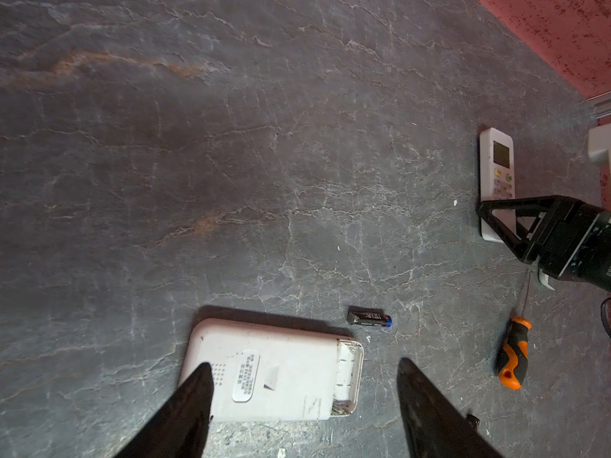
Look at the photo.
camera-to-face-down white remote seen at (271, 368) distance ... 6.7 in
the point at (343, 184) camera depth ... 9.0 in
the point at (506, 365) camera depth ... 11.7 in
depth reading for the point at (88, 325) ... 5.6 in
